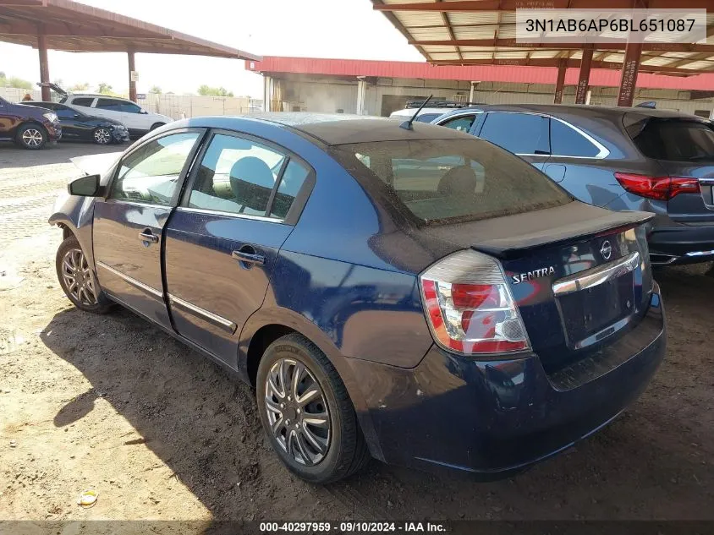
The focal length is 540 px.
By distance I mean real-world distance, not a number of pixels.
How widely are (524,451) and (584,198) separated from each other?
327 cm

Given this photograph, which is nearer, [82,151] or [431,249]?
[431,249]

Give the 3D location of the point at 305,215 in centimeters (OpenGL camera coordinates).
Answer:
(-22, 22, -231)

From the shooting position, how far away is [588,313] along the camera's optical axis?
210cm

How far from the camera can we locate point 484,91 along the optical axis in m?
31.2

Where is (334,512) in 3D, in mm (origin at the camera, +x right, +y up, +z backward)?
(-95, -1042, -2305)

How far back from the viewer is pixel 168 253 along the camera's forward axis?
9.72 feet

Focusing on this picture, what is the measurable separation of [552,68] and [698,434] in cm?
2757

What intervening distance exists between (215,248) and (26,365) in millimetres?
1763

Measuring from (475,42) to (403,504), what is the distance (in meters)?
15.6

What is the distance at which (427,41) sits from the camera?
15650mm

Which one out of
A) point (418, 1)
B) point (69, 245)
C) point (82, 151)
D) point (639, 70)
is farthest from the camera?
point (639, 70)

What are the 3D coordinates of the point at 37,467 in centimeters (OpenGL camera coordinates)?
(-148, -93, -252)

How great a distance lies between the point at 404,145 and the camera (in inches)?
105

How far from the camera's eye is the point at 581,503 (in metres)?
2.35

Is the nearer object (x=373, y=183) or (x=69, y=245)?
(x=373, y=183)

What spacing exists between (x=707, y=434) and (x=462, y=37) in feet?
47.1

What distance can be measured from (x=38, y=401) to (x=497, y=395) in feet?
8.53

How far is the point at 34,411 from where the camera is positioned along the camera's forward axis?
295cm

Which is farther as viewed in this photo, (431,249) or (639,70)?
(639,70)

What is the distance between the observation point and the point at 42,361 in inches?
138

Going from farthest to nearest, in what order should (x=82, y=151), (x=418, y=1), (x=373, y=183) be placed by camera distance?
(x=82, y=151) > (x=418, y=1) > (x=373, y=183)

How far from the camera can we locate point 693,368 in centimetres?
355
